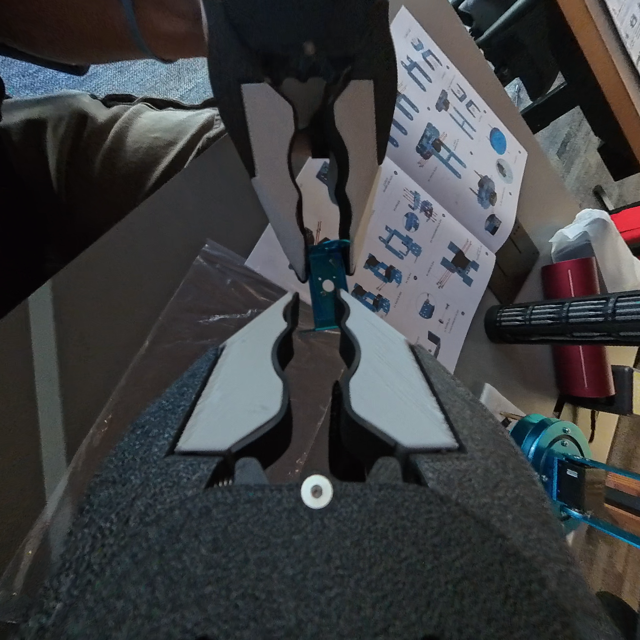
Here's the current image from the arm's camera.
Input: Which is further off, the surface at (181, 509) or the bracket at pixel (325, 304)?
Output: the bracket at pixel (325, 304)
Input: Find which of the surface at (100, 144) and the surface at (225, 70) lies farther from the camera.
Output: the surface at (100, 144)
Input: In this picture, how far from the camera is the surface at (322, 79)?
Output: 151 millimeters
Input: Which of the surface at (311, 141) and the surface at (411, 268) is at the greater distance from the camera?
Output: the surface at (411, 268)
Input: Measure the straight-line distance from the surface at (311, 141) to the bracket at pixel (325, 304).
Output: 107 millimeters
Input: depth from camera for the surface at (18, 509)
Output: 182 millimeters
